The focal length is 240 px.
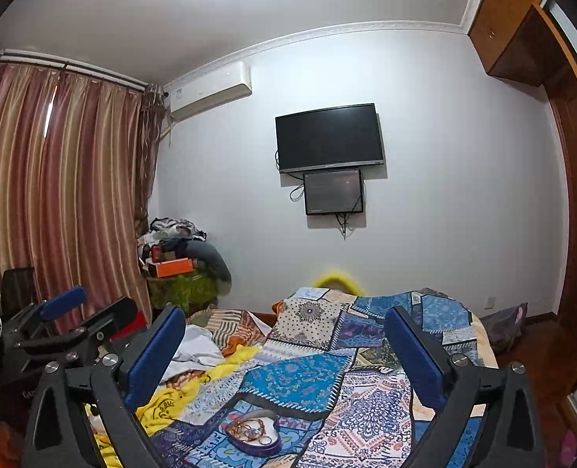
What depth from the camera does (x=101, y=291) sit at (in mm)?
1415

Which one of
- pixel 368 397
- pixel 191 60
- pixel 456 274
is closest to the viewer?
pixel 368 397

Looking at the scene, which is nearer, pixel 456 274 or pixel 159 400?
pixel 159 400

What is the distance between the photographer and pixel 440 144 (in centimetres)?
136.1

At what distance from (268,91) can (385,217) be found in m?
1.352

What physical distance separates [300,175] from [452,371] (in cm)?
172.8

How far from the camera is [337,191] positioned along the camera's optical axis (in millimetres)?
1573

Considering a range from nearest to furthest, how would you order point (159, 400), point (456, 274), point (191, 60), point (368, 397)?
point (368, 397) < point (159, 400) < point (456, 274) < point (191, 60)

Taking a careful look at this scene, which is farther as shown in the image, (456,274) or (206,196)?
(206,196)

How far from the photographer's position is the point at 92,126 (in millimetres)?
1421

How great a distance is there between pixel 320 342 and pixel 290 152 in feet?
4.303

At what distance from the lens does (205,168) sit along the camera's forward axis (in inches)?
78.80

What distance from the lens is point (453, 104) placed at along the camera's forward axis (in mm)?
1277

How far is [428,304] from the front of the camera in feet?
2.737

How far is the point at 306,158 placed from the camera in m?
1.625

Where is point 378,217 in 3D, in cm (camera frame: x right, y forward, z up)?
(61.2, 157.5, 11.6)

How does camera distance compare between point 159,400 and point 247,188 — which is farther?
point 247,188

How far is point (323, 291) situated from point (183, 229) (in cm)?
129.1

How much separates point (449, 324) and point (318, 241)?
44.90 inches

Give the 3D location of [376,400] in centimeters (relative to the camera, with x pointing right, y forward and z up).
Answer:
(16.8, 35.1, -30.8)

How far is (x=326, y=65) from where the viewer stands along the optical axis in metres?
1.559

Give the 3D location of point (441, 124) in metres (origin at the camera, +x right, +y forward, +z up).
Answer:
(1.085, 1.337, 0.786)

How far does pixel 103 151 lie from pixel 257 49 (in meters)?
1.642
